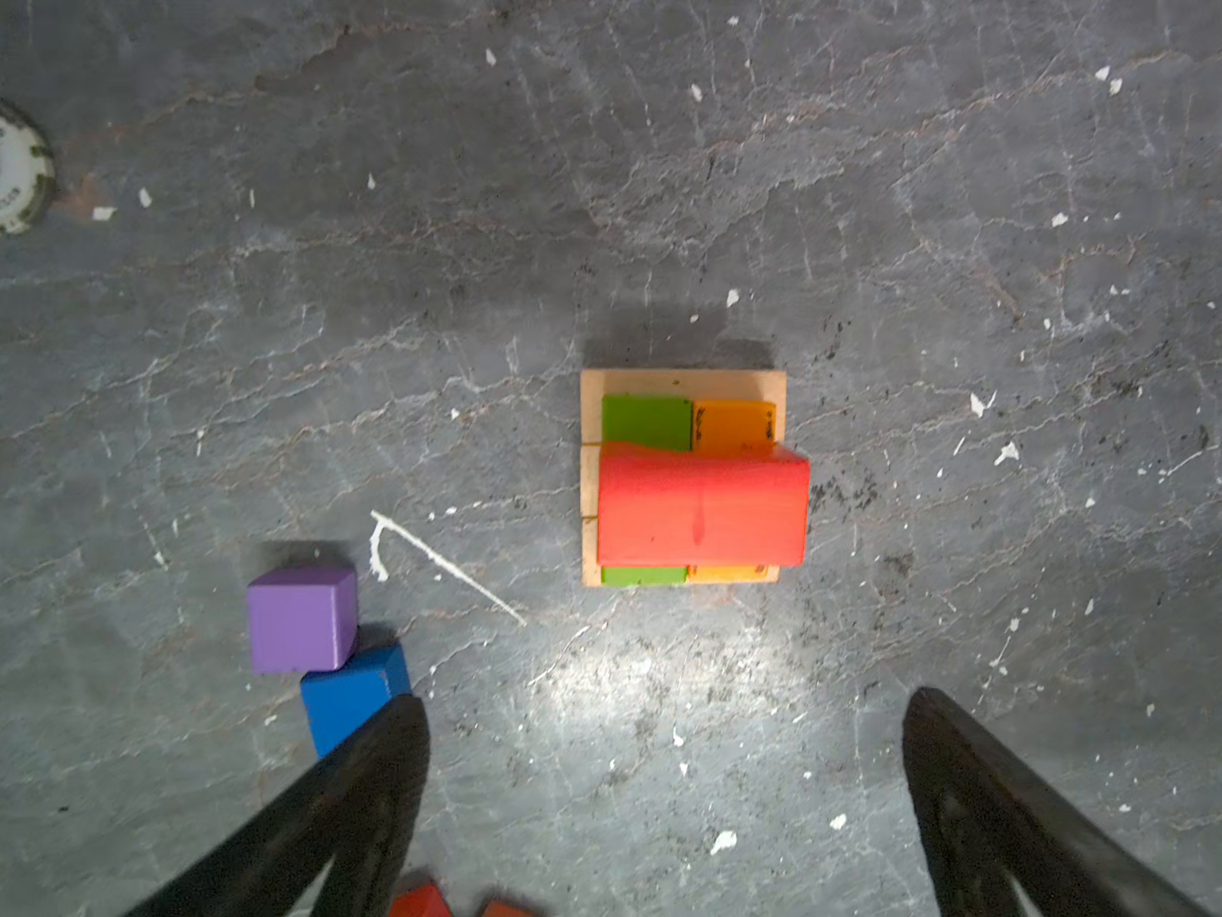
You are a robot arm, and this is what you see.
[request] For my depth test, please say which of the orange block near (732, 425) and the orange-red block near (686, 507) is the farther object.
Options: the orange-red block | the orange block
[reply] the orange block
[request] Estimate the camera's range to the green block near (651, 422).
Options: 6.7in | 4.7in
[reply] 6.7in
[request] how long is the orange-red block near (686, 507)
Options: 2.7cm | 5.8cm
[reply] 5.8cm
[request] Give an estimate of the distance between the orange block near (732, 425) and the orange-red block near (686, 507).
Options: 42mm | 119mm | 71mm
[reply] 42mm
